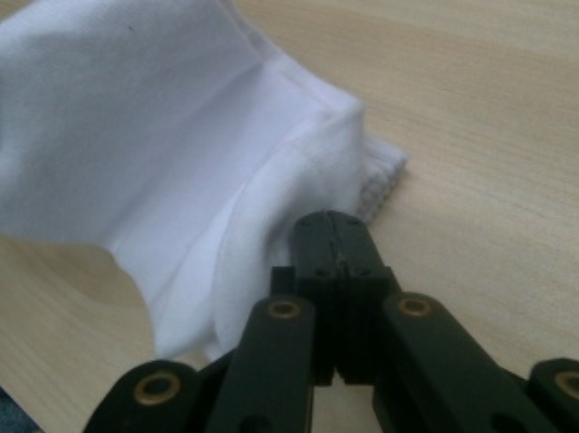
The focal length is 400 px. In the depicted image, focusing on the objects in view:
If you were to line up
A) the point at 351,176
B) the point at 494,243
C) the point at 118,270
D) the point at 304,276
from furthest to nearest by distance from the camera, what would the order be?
the point at 118,270 > the point at 494,243 > the point at 351,176 > the point at 304,276

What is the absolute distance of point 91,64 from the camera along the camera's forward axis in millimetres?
93

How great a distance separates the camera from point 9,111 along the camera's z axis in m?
0.09

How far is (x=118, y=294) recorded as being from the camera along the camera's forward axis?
154 mm

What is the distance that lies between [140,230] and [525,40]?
0.14 metres

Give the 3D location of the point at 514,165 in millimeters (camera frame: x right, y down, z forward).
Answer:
(70, -16, 122)

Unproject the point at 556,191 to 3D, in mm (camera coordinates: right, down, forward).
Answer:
(79, -8, 116)

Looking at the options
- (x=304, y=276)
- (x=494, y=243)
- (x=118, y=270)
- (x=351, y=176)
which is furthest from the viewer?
(x=118, y=270)

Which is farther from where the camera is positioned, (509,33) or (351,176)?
(509,33)

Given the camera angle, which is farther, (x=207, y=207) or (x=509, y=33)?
(x=509, y=33)

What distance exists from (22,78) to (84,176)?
0.099 ft

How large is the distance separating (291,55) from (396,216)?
0.250 feet

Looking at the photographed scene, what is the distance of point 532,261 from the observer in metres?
0.11

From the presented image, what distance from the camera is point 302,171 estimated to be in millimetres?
91

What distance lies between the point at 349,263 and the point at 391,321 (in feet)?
0.05

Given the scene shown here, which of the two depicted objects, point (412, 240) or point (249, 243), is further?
point (412, 240)

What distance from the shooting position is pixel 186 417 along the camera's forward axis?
0.163 ft

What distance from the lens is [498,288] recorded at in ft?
0.38

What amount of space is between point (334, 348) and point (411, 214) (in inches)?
2.60

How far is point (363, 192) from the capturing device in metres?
0.11

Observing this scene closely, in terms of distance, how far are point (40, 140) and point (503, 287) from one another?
0.13 metres

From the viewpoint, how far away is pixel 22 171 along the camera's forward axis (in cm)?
9.6

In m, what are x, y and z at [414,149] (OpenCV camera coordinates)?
(0.042, -0.022, 0.132)
